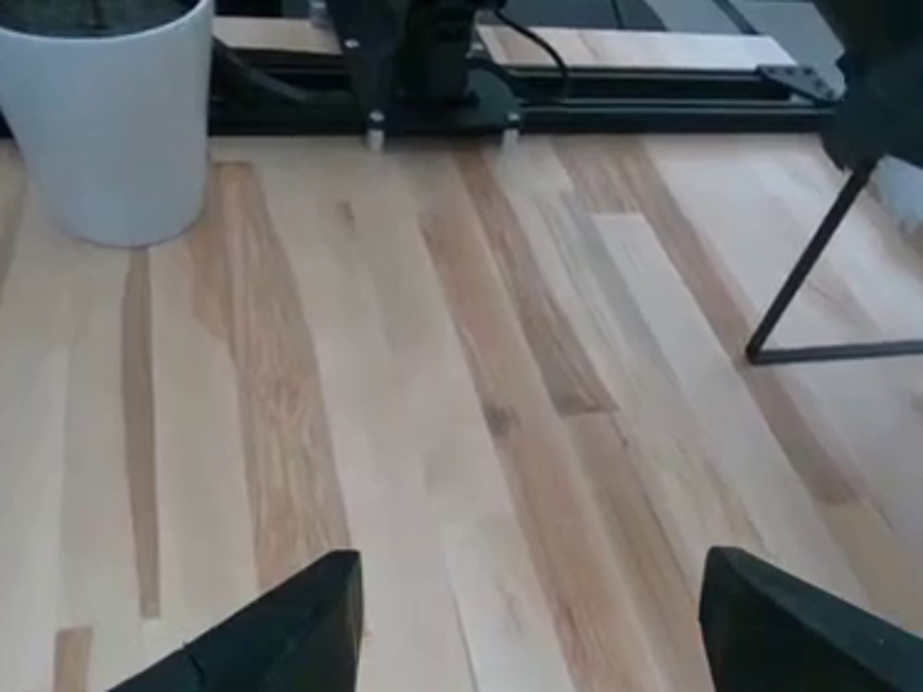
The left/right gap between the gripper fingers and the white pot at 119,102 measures 18.8 centimetres to the left.
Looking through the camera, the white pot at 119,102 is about 41.2 centimetres away.
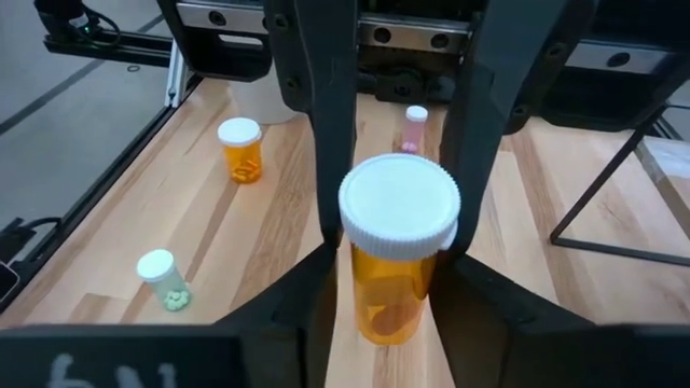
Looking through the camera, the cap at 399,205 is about 7.8 centimetres away.
